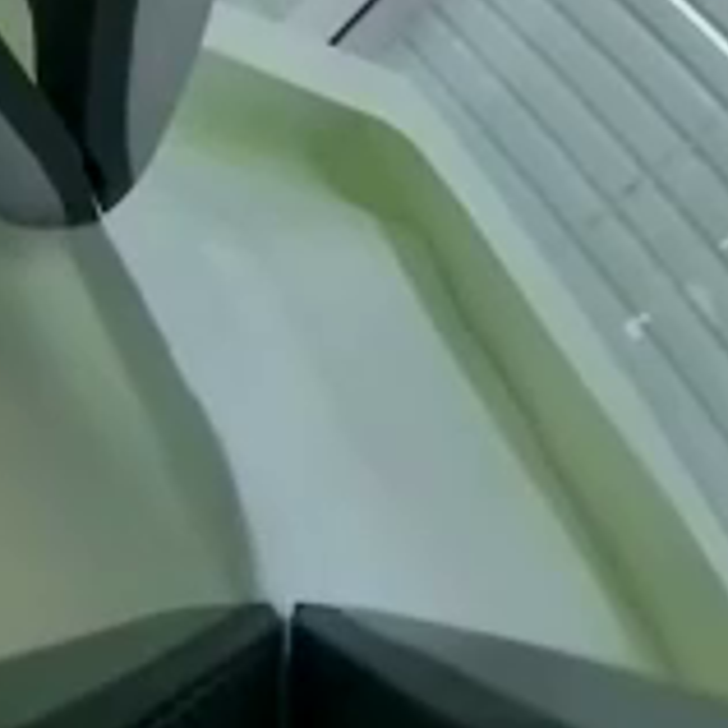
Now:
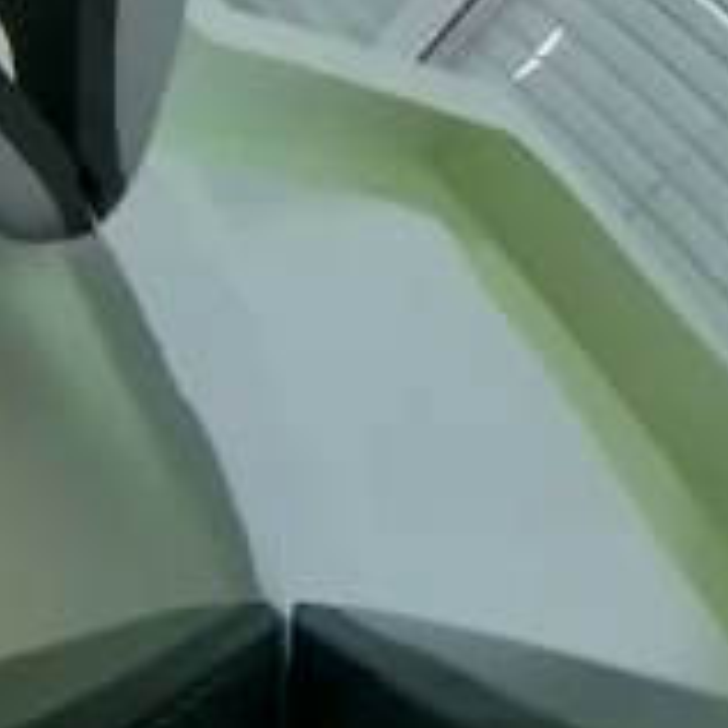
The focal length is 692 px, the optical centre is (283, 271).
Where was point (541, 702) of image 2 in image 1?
on the gripper
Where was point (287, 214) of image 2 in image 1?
hidden
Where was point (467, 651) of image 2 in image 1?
on the gripper
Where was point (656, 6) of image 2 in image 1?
out of view
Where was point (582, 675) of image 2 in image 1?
on the gripper
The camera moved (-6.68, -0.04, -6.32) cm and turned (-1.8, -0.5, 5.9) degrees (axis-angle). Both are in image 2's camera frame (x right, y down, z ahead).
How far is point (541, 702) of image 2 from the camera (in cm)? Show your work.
Match in image 1: it moves with the camera, so can't triangulate
Estimated depth ≈ 6.8 cm
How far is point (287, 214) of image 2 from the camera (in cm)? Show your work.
Match in image 1: hidden, so can't triangulate
Estimated depth ≈ 24.6 cm
